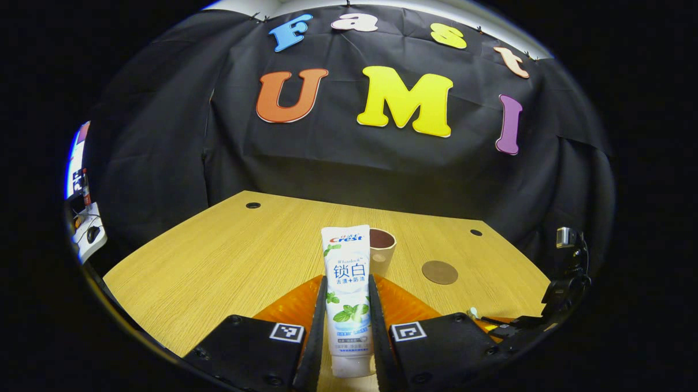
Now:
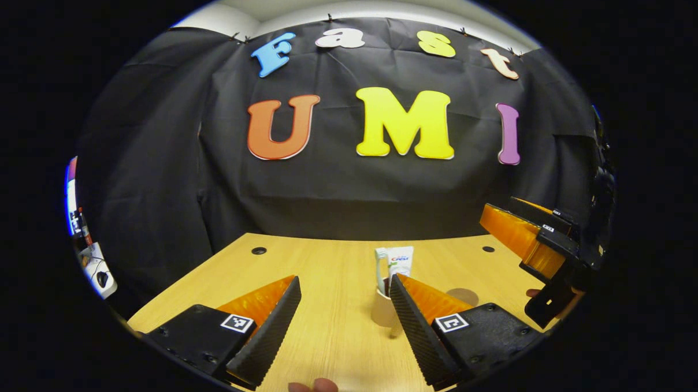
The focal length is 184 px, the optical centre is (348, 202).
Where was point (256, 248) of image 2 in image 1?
[251, 203]
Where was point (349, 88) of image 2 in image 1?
[357, 65]
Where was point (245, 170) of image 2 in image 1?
[251, 131]
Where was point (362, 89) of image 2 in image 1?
[369, 67]
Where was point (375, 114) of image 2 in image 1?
[379, 89]
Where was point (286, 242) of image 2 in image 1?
[280, 200]
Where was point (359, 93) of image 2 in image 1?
[365, 70]
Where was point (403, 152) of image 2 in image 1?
[400, 125]
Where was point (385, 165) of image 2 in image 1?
[382, 136]
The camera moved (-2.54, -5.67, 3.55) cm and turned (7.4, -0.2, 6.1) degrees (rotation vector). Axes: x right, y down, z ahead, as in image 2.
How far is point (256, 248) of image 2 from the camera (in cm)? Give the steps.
Same point in image 1: (251, 203)
Lens distortion: too large to triangulate
Depth ≈ 53.4 cm
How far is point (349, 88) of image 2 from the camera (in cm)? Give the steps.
Same point in image 1: (357, 65)
Lens distortion: too large to triangulate
Depth ≈ 54.6 cm
